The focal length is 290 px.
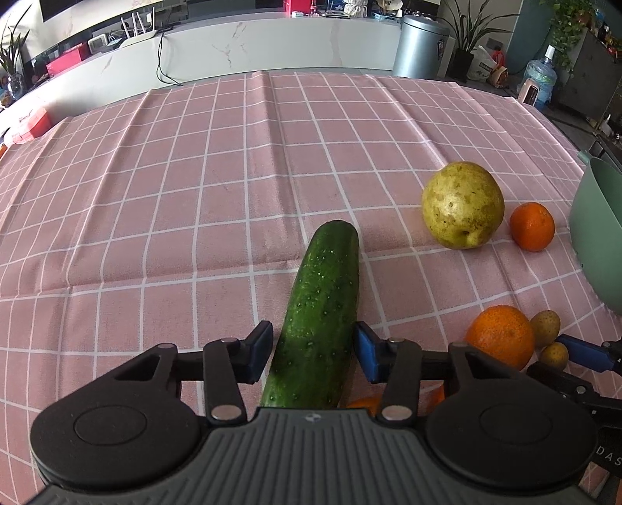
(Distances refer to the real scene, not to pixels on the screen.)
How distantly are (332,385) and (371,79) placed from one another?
17.06 inches

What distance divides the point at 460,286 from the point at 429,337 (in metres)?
0.049

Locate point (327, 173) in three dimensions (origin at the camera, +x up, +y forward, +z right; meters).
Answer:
(0.076, 0.247, 0.013)

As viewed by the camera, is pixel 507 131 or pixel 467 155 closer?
pixel 467 155

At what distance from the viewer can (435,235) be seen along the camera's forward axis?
195 millimetres

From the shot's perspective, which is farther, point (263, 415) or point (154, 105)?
point (154, 105)

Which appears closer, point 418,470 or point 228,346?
point 418,470

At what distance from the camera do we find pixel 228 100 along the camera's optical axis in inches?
12.61

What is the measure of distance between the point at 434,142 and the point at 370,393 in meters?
0.269

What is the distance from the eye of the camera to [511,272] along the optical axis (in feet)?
0.668

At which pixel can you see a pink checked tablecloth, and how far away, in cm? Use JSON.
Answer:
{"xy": [233, 187], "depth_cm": 23.1}

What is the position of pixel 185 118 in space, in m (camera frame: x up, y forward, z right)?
(0.170, 0.295, -0.153)

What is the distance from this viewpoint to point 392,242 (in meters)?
0.209

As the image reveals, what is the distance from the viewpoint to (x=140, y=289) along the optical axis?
0.176 m

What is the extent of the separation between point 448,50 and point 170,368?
2.013 m

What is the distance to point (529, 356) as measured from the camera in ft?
0.436

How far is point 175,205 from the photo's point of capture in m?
0.218

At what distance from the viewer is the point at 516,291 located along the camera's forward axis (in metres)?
0.194
